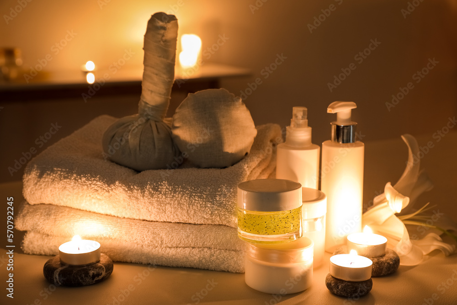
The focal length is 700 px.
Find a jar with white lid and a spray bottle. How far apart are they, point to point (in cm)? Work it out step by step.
Jar with white lid: at (314, 220), depth ≈ 70.0 cm
Spray bottle: at (299, 152), depth ≈ 72.2 cm
Gap in the image plane ≈ 6.9 cm
Depth gap = 72.2 − 70.0 = 2.2 cm
Distance = √(gap in the image plane² + depth gap²) = √(6.9² + 2.2²) = 7.2 cm
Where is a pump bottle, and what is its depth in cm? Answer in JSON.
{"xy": [342, 177], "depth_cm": 72.9}
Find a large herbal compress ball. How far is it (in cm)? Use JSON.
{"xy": [213, 129], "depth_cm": 72.9}
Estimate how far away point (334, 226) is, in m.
0.738
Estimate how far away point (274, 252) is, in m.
0.659
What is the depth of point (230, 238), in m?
0.695
